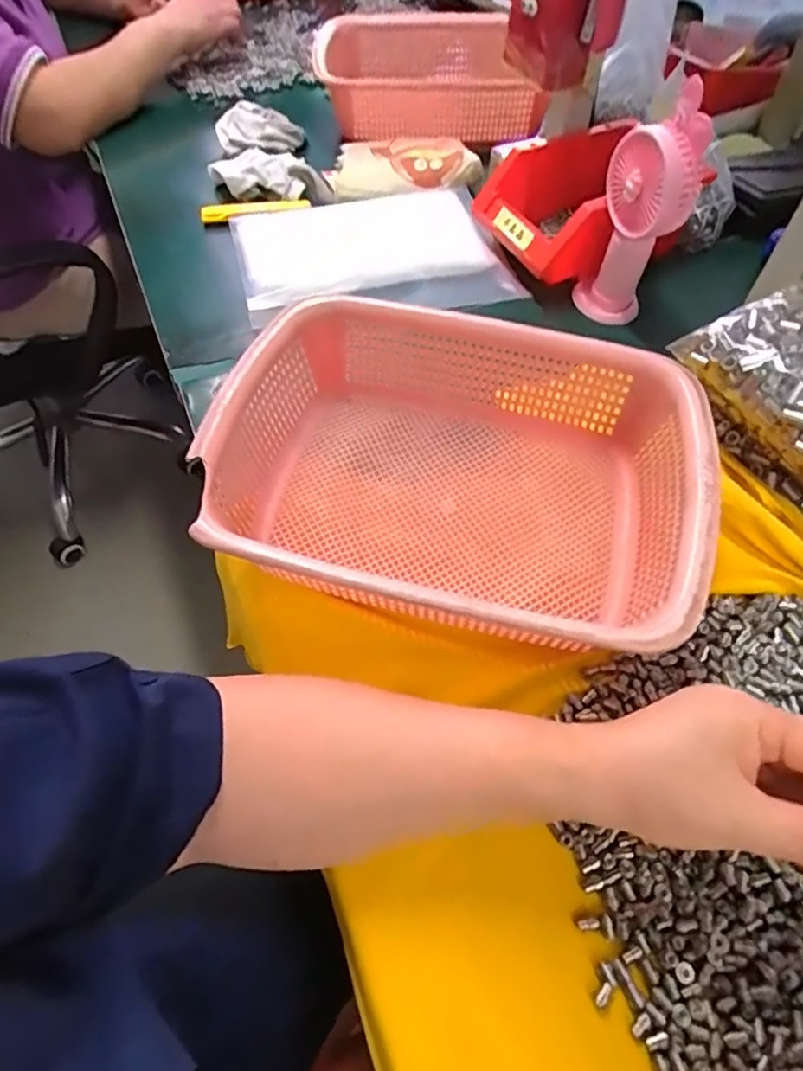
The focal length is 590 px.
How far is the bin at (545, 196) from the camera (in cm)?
56.2
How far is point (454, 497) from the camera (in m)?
0.34
